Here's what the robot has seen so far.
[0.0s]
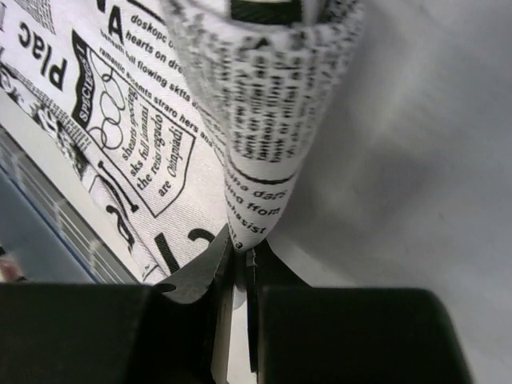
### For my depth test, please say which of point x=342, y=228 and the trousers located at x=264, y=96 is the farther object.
Point x=342, y=228

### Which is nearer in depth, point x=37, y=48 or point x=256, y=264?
Point x=256, y=264

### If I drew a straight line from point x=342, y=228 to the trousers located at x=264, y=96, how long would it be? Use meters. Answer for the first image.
0.078 m

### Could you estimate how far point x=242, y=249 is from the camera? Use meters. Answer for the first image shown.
0.117 m

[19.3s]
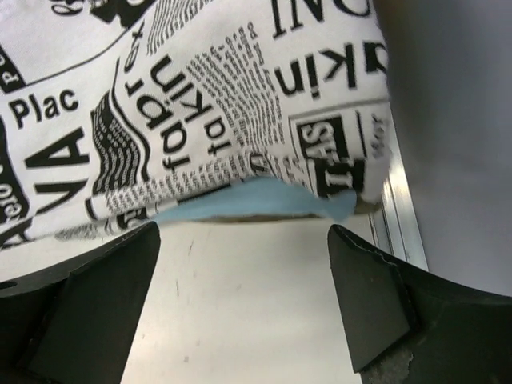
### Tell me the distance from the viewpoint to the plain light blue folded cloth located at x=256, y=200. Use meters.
0.181 m

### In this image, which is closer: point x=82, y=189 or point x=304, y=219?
Point x=82, y=189

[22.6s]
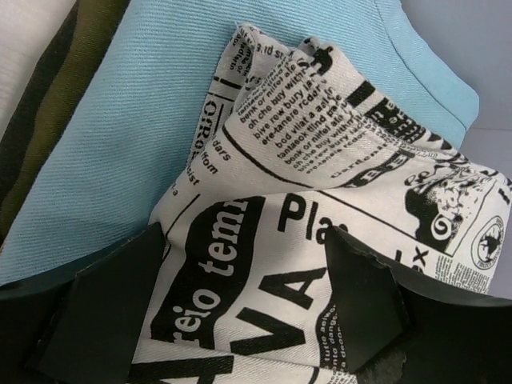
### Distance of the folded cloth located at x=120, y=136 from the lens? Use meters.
0.121 m

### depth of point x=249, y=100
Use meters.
0.128 m

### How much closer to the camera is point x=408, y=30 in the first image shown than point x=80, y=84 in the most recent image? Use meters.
0.048 m

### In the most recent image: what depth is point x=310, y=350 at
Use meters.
0.182 m

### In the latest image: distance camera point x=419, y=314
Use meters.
0.064 m

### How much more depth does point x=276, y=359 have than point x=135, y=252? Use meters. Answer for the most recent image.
0.057 m

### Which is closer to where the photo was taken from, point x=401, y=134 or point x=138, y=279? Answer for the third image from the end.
Point x=401, y=134

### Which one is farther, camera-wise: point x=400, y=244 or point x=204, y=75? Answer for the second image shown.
Point x=400, y=244

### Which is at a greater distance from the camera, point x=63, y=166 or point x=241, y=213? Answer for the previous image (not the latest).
Point x=63, y=166

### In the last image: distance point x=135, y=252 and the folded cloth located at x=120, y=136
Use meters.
0.046 m

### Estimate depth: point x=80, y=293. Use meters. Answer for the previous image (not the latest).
0.083 m

